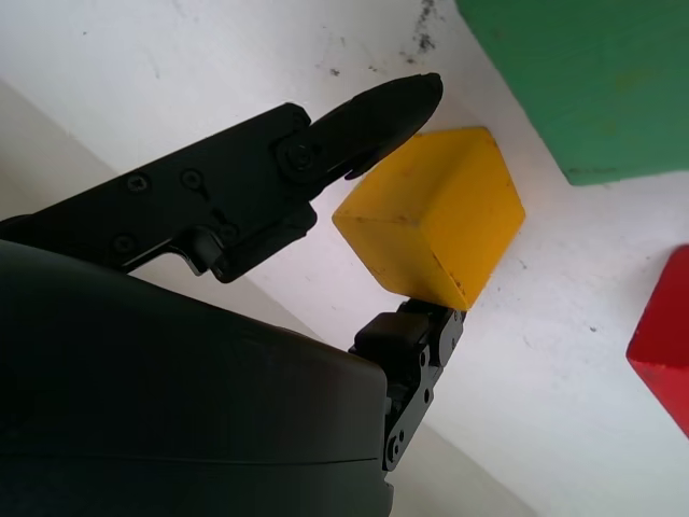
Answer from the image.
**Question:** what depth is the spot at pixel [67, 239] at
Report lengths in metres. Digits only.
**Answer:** 0.067

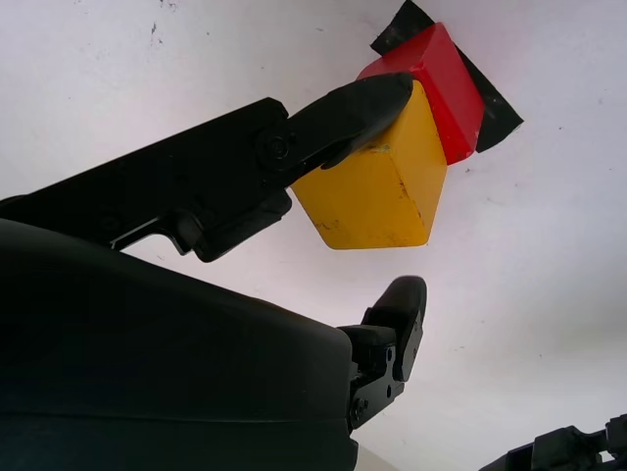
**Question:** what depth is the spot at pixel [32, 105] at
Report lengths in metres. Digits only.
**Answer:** 0.345

